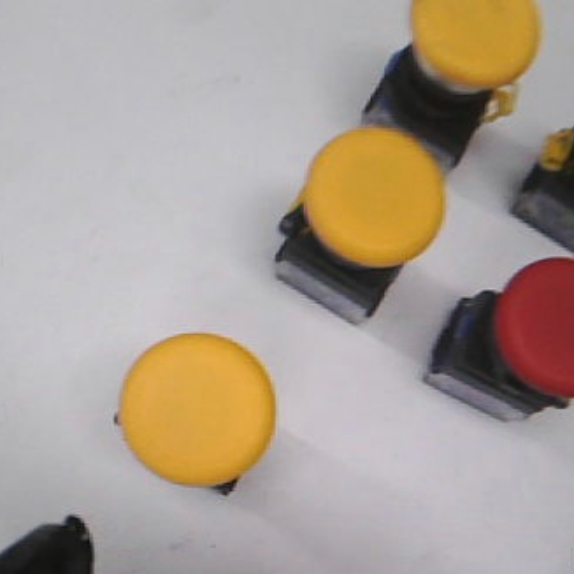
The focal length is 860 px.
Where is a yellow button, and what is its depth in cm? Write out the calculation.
Location: (195, 416)
Opposite edges: (120, 409), (274, 409)
Span in pixels = 274 - 120 = 154 px
Real span ≈ 3.7 cm
Distance from the camera = focal length · real span / span in pixels = 860 · 3.7 / 154 = 20.7 cm
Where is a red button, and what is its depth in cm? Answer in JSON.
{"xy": [562, 316], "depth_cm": 23.3}
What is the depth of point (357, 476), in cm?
29.2
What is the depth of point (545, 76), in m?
0.327
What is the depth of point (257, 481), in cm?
28.6
